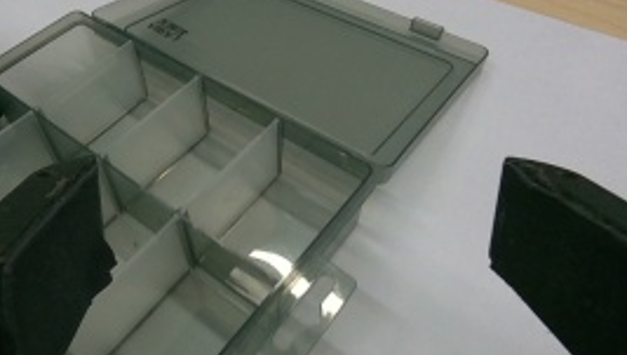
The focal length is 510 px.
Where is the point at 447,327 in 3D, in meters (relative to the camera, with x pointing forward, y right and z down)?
(0.218, 0.053, 0.061)

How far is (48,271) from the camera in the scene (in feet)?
0.227

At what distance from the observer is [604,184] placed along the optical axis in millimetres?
266

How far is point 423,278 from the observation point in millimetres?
231

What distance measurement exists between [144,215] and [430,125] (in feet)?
0.480

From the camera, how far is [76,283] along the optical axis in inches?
3.11

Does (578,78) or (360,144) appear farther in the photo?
(578,78)

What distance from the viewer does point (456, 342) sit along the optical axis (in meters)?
0.215

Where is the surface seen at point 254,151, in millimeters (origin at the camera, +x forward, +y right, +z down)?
(222, -26, -11)

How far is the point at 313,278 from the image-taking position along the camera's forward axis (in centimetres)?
19.0

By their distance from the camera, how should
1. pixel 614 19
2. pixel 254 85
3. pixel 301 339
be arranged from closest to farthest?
pixel 301 339, pixel 254 85, pixel 614 19

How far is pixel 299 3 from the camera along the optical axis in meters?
0.347

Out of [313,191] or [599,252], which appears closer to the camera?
[599,252]

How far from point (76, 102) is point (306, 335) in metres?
0.164

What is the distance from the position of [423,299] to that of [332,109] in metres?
0.113

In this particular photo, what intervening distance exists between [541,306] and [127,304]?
153mm

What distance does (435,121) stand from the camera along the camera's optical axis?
0.268m

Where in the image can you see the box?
(203, 177)
